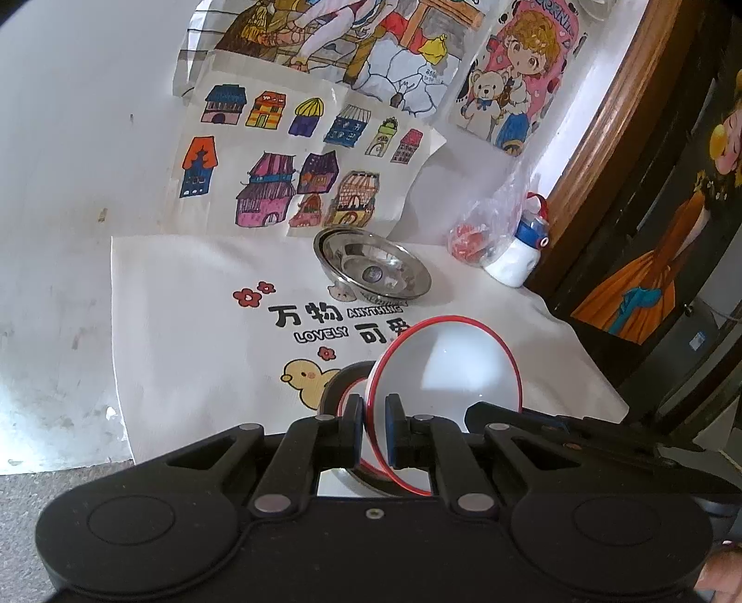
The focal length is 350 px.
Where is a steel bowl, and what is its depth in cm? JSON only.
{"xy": [361, 262], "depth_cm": 49.2}
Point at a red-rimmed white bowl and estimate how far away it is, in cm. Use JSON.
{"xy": [446, 365], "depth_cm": 17.2}
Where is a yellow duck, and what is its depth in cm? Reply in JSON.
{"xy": [302, 375], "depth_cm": 31.5}
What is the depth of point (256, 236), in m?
0.453
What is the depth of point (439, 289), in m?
0.551
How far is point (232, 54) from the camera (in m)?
0.263
